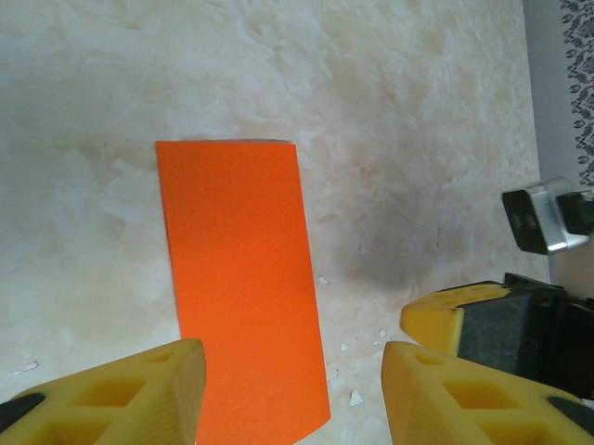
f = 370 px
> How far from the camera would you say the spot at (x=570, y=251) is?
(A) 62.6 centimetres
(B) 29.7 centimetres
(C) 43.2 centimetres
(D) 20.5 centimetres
(D)
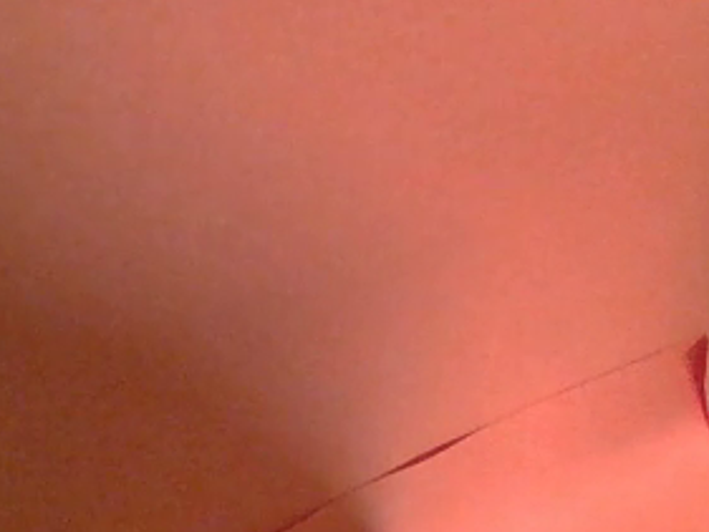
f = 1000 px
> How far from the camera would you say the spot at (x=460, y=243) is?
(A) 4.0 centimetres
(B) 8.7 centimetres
(B)
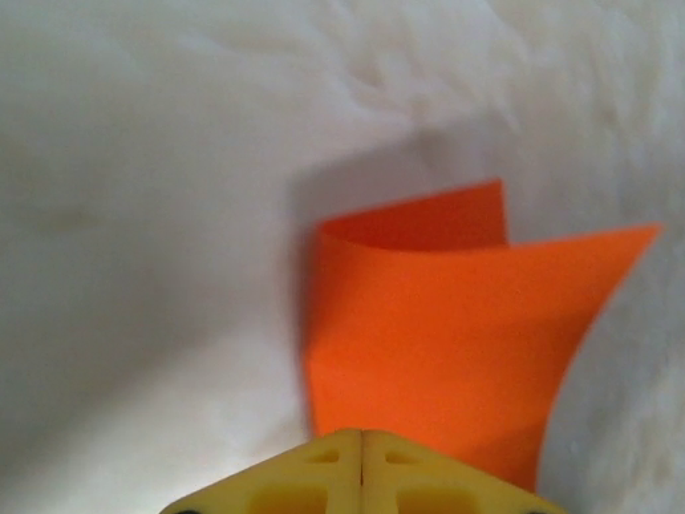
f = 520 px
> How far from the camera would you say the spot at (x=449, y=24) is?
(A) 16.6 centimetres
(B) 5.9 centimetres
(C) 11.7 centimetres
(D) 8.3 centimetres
(A)
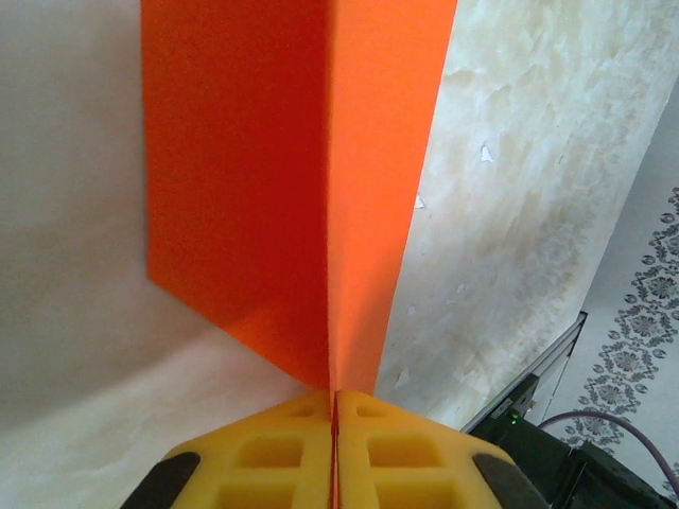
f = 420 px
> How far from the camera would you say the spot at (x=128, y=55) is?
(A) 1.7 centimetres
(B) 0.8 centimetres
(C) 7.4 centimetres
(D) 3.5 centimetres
(C)
